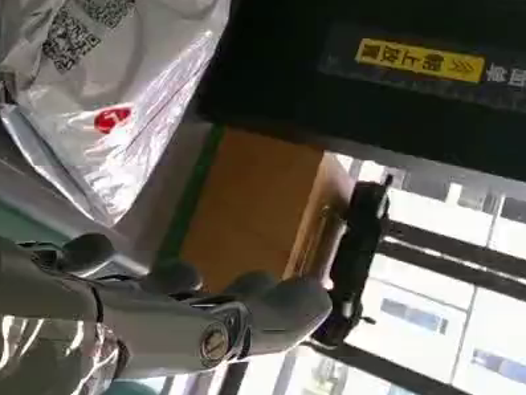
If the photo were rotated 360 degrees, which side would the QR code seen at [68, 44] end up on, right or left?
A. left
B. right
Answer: A. left
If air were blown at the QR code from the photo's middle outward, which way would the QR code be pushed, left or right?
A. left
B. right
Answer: A. left
